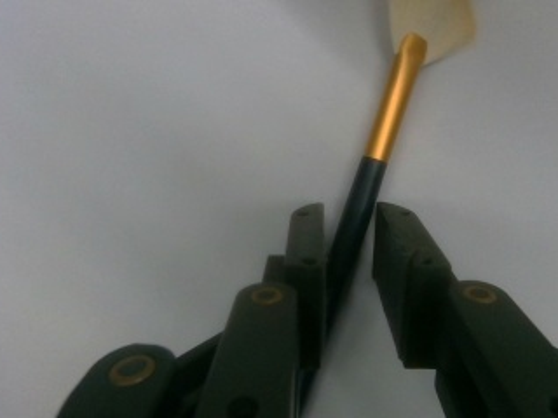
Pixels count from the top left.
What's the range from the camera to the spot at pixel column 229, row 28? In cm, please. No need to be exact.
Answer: 11 cm
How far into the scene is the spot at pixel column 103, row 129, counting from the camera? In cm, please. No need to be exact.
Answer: 12 cm
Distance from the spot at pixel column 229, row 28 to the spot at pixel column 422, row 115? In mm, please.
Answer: 62 mm
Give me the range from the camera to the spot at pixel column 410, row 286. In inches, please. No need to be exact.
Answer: 3 in
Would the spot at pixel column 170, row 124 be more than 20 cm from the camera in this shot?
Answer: no
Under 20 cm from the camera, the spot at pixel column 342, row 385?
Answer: yes
